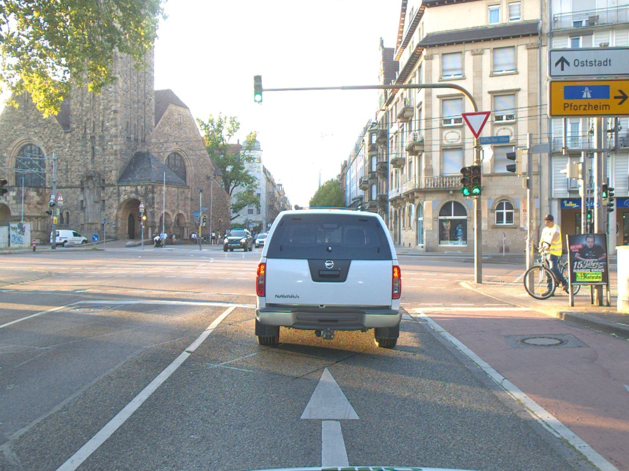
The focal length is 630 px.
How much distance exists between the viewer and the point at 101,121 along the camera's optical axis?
251ft

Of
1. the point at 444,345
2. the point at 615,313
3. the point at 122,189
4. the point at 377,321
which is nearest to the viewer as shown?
the point at 377,321

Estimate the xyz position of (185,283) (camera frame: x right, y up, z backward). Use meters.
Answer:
(-3.63, -1.29, -17.99)

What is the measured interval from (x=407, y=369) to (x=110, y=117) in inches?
2928

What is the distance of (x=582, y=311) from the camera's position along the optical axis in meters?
10.2

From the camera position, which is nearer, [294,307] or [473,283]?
[294,307]

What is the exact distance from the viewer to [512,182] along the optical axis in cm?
4662

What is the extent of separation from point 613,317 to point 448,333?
97.6 inches

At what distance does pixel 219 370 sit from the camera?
7.07 metres

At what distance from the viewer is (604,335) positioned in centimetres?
862

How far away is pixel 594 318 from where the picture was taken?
9385 mm

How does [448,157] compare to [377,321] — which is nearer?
[377,321]

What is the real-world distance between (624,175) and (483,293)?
34.4m

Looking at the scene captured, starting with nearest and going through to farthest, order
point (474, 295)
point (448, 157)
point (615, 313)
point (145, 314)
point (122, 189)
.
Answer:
point (615, 313) → point (145, 314) → point (474, 295) → point (448, 157) → point (122, 189)

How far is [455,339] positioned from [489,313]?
265cm

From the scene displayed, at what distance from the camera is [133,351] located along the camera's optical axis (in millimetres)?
8073

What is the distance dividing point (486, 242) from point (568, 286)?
3497 cm

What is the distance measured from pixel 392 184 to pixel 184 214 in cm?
2589

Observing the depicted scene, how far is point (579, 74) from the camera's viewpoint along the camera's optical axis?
1112 centimetres

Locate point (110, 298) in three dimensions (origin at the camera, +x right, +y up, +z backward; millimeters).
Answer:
(-4654, -1361, -14674)

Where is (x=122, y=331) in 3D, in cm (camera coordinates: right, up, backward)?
(-285, -137, -957)

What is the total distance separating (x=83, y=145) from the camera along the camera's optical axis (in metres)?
77.3

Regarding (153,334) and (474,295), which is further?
(474,295)
